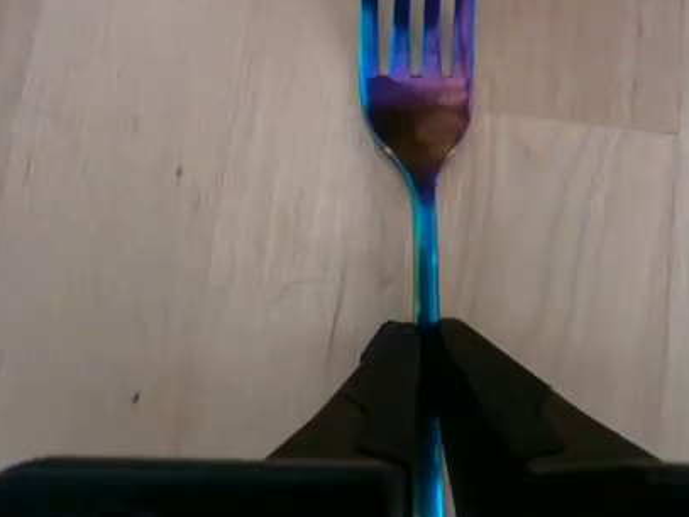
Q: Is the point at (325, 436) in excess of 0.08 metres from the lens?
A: No
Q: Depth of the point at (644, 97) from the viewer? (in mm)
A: 100 millimetres
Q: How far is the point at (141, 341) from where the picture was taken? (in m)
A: 0.102 metres
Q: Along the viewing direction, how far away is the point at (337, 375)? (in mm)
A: 100 millimetres
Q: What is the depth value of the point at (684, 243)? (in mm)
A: 99 millimetres
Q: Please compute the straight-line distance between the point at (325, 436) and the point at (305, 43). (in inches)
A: 2.9 inches
